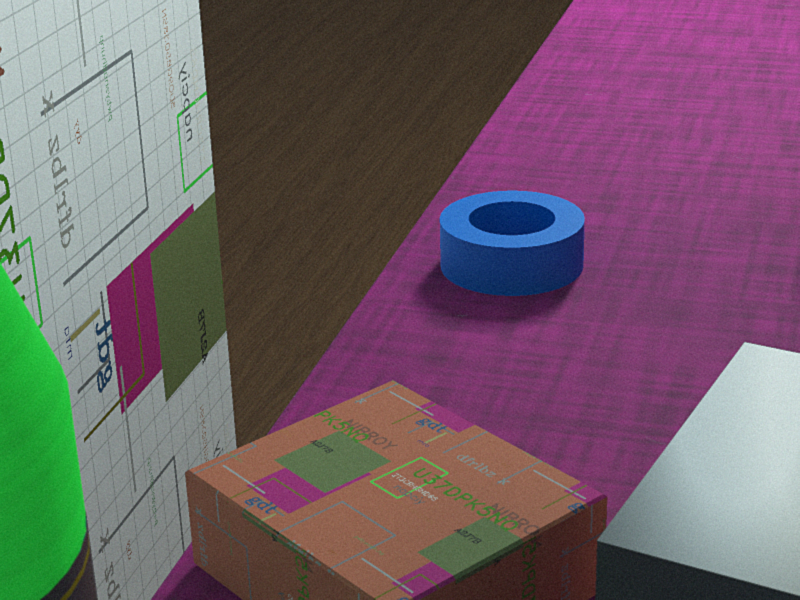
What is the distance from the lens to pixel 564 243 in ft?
1.889

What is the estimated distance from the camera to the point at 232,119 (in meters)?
3.420

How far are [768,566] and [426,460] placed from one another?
147 mm

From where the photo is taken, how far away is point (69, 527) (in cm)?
23.6

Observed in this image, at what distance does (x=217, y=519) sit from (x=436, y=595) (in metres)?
0.071

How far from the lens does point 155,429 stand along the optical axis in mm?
1245

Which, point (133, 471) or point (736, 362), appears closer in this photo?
point (736, 362)

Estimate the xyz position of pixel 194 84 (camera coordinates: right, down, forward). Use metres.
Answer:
(-0.159, -0.167, 1.252)

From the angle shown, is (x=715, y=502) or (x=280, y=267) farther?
(x=280, y=267)

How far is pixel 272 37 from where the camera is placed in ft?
12.965

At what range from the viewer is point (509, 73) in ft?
11.964

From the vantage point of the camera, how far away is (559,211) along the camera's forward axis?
0.597 metres

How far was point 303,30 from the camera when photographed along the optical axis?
3.998m

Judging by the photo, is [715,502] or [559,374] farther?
[559,374]

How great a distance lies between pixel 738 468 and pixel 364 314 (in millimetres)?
265

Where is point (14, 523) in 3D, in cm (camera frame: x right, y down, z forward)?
(-5.3, 3.1, 22.2)

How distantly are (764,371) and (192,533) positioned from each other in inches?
6.39
